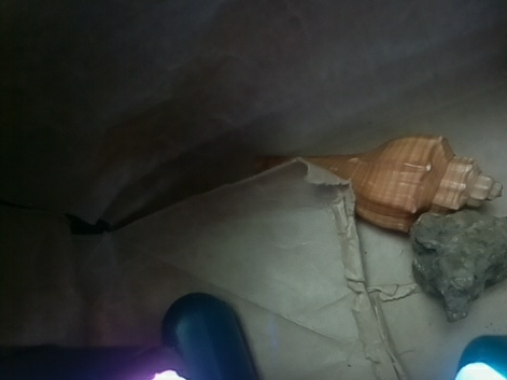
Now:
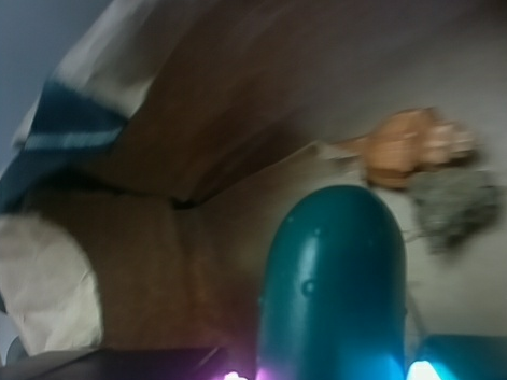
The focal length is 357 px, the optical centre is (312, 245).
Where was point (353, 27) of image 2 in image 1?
[355, 23]
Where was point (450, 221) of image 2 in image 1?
[474, 277]
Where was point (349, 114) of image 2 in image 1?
[332, 133]
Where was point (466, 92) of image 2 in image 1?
[471, 124]
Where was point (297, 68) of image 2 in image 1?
[277, 61]
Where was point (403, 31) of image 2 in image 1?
[408, 43]
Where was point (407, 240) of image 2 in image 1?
[402, 296]
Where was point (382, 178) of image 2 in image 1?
[377, 215]
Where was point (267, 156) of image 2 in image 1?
[220, 173]
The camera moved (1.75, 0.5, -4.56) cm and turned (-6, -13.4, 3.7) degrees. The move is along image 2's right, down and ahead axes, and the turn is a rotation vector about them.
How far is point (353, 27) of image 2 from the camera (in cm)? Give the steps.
Match in image 1: (355, 23)
Lens distortion: too large to triangulate
Depth by eye ≈ 14.8 cm
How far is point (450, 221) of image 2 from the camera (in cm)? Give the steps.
Match in image 1: (474, 277)
Lens distortion: small
Corrected for the turn = (474, 277) rotated by (6, 13.4, -3.7) degrees = (589, 226)
Parallax in x = 589 - 450 = 139 px
Pixels from centre = 589 - 312 = 277 px
Depth = (focal length · move right - pixels from centre · move ahead) / parallax = (357 · 1.75 - 277 · (-4.56)) / 139 = (624.75 - (-1263.12)) / 139 = 1887.87 / 139 = 13.6 cm
